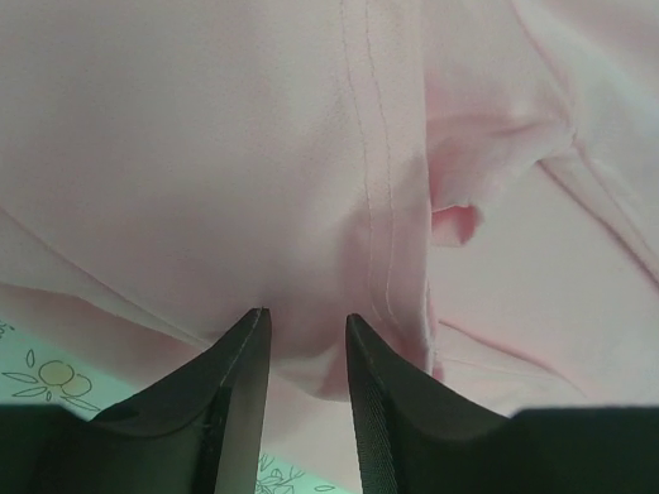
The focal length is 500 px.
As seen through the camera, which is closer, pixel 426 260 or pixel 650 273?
pixel 426 260

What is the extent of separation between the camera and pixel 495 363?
0.644 ft

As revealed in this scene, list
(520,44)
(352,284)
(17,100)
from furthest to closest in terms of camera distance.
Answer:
(352,284)
(520,44)
(17,100)

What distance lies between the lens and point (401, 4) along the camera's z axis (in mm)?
132

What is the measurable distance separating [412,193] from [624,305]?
11.4 centimetres

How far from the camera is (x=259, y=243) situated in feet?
0.50

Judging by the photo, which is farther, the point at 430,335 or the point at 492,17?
the point at 430,335

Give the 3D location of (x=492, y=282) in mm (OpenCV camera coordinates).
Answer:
(59, 13, 182)

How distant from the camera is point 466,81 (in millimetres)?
144

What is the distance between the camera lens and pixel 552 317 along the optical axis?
19.7cm

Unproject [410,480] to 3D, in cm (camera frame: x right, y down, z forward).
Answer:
(0.8, 2.3, 4.9)

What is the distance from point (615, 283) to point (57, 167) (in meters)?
0.20

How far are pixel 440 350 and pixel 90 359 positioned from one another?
0.12 metres

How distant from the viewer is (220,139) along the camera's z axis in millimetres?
136

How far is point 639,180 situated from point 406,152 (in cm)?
8.9

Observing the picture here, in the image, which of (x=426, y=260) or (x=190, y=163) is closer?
(x=190, y=163)

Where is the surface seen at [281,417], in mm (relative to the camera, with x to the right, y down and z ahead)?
(-18, 66, 188)

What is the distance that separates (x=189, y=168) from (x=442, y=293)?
3.80 inches

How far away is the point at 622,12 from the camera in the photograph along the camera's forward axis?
14.7 centimetres

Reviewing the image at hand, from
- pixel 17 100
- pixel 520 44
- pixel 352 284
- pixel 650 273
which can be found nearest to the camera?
pixel 17 100

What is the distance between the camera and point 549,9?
143 millimetres

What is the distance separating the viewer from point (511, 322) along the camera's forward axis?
0.629 feet
